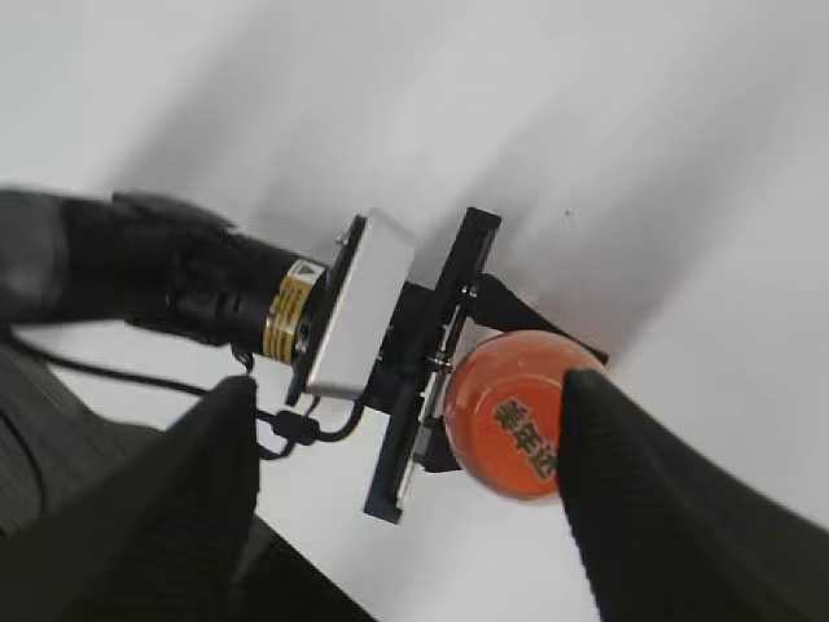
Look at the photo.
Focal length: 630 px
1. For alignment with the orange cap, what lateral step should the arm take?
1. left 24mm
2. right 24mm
2.
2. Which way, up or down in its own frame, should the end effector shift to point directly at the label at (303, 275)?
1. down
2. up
1.
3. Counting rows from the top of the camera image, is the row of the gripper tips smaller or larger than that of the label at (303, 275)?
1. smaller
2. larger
2.
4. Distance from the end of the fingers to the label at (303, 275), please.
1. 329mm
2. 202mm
2.
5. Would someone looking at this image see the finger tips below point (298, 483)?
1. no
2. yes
1.
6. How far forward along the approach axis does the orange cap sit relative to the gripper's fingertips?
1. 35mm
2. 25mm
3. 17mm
1.
